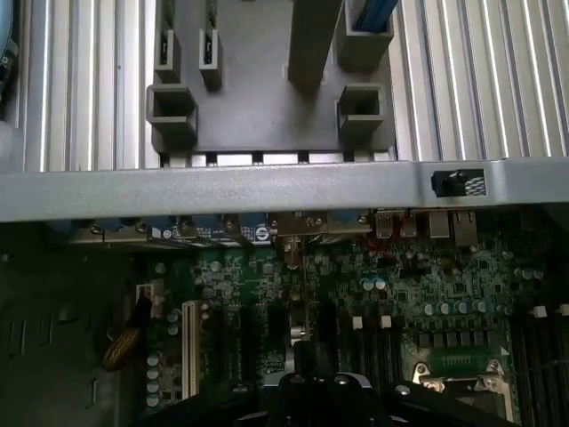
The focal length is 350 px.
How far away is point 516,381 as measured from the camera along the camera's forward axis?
10.25 inches

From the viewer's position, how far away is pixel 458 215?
246 mm

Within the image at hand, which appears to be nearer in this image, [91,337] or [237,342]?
[91,337]

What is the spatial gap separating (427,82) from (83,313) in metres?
0.327

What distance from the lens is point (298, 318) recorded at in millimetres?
259

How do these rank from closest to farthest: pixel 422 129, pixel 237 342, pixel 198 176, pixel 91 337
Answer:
pixel 198 176 → pixel 91 337 → pixel 237 342 → pixel 422 129

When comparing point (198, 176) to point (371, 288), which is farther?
point (371, 288)

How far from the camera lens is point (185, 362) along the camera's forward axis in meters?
0.248

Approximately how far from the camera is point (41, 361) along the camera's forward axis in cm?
15.4

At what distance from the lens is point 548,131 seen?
0.315 meters

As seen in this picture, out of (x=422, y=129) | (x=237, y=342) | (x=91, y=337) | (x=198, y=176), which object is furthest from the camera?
(x=422, y=129)

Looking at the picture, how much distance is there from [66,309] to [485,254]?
28.7cm

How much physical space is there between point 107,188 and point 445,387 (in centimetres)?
26.5

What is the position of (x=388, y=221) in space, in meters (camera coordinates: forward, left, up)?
(0.259, -0.078, -0.003)

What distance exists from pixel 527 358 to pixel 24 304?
323 mm

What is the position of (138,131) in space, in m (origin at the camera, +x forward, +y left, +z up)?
(0.302, 0.126, 0.075)

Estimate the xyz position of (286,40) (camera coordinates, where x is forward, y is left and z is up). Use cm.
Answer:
(31.2, -0.3, 15.9)

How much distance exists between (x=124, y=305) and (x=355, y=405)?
0.647 ft

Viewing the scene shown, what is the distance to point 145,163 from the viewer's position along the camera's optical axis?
299 mm

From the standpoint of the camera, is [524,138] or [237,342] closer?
[237,342]

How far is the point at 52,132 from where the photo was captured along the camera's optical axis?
29.8cm

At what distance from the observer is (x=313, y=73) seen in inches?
11.58

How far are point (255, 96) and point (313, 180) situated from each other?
0.207 metres
